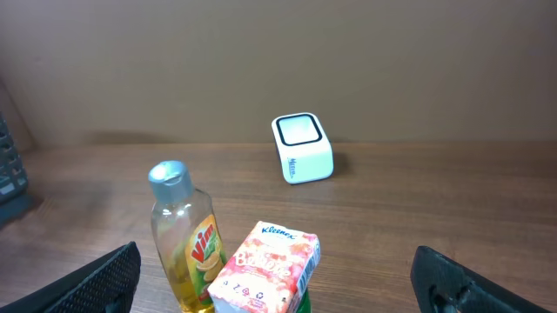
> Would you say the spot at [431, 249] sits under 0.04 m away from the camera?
no
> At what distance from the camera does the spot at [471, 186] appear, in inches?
approx. 16.6 in
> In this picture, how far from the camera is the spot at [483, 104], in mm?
approx. 518 mm
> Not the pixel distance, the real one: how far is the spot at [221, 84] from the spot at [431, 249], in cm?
approx. 61.0 cm
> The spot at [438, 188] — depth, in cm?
approx. 42.8 cm
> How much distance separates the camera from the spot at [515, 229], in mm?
approx. 336 mm
